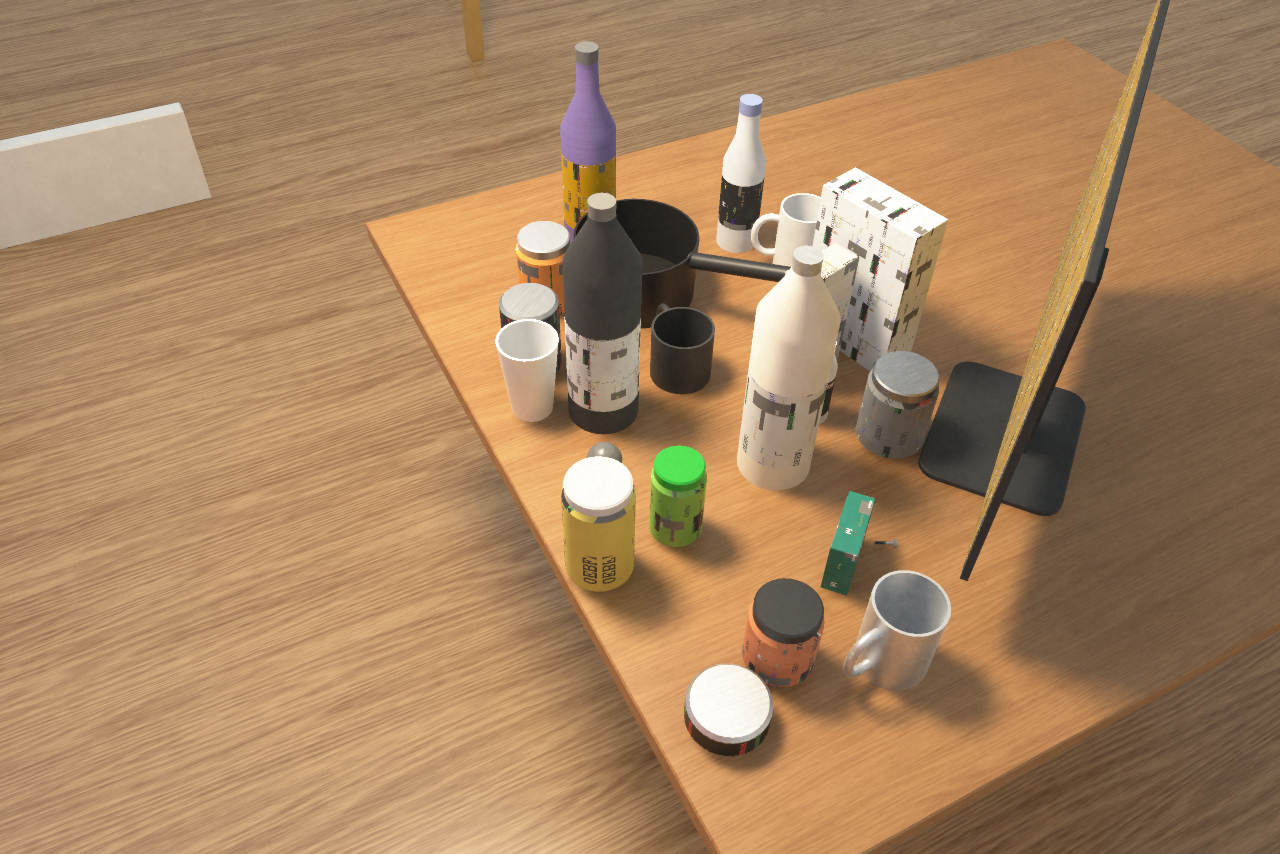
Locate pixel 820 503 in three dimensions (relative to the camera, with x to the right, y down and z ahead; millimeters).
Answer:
(210, 89, 1222)

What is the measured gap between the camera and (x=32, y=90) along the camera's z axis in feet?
10.524

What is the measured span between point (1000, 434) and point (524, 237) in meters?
0.653

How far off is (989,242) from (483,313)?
2.501 ft

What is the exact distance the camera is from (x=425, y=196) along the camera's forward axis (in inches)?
112.86

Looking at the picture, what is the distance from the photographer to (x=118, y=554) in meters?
2.030

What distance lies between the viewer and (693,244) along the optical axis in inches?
56.94

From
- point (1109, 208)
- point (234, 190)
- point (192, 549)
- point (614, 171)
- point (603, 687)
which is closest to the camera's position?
point (1109, 208)

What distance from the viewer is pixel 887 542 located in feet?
3.860

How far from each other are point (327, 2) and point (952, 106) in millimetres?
2604

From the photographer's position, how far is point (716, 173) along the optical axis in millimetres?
1687

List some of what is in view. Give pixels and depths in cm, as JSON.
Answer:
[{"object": "cup", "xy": [529, 374], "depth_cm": 123.1}]

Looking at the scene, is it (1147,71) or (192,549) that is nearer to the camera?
(1147,71)

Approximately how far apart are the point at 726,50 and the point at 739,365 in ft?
7.868

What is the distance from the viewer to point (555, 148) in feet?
9.986

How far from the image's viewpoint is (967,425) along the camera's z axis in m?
1.299

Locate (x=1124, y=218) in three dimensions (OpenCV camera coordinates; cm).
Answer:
(75.1, -32.3, 162.5)

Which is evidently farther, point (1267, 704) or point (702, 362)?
point (1267, 704)
